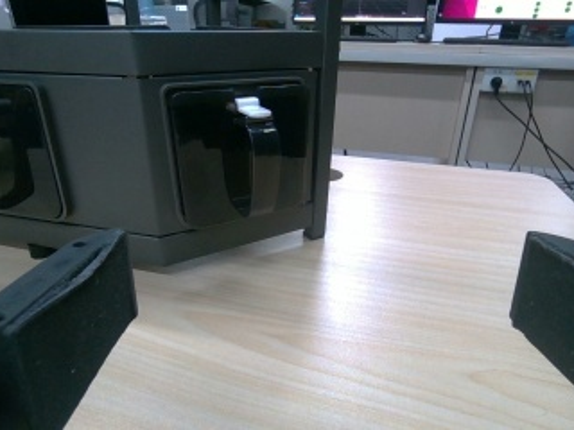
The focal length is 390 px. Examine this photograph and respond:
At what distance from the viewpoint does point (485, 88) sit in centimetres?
166.5

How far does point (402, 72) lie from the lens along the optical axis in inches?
67.95

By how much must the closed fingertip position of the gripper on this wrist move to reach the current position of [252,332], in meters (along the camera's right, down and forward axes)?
(-0.026, 0.050, 0.083)

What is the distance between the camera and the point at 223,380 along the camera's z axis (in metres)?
0.17

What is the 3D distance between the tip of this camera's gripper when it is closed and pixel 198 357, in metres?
0.10

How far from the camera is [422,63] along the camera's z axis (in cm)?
165.8

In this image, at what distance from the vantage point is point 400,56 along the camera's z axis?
5.470ft

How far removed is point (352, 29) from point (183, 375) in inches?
91.85

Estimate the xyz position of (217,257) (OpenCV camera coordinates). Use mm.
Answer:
(-45, 28, 256)

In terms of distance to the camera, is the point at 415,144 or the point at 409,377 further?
the point at 415,144

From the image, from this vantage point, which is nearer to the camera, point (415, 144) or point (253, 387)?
point (253, 387)

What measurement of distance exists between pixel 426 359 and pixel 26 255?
9.84 inches

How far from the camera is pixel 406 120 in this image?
180.6cm

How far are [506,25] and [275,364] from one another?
233.0 centimetres

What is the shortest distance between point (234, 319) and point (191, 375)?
0.04 m

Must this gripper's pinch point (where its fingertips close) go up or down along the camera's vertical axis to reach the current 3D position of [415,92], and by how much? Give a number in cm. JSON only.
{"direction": "up", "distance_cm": 55.9}

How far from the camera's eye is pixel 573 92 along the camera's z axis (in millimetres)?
1585

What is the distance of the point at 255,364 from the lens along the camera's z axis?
0.577 feet

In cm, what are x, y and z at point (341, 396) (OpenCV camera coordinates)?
(2.3, 7.6, 16.1)

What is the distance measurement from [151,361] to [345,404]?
88 mm

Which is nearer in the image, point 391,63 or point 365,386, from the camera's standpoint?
point 365,386

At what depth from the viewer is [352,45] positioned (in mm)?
1819

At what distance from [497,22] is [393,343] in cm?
223.8

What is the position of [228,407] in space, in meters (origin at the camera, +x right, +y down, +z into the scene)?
(-0.023, 0.077, 0.155)

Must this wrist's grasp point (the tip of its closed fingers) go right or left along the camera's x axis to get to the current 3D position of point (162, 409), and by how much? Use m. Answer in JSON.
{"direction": "left", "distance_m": 0.058}
